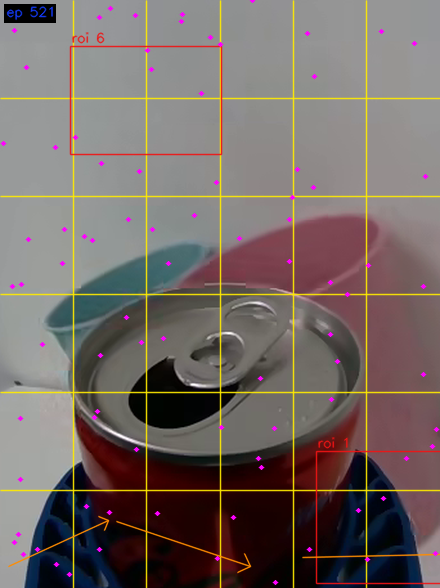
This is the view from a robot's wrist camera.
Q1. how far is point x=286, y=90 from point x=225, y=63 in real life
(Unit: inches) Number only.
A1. 2.2

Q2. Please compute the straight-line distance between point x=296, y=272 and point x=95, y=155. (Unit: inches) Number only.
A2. 9.9

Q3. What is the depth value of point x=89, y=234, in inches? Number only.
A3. 23.5

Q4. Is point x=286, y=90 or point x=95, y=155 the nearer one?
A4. point x=286, y=90

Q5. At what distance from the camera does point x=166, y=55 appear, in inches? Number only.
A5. 16.4

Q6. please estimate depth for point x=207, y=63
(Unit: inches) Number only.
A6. 15.6

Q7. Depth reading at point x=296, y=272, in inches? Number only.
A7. 16.7

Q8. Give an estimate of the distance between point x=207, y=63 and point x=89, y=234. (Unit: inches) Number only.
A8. 10.7

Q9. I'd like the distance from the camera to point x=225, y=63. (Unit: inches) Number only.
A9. 15.3

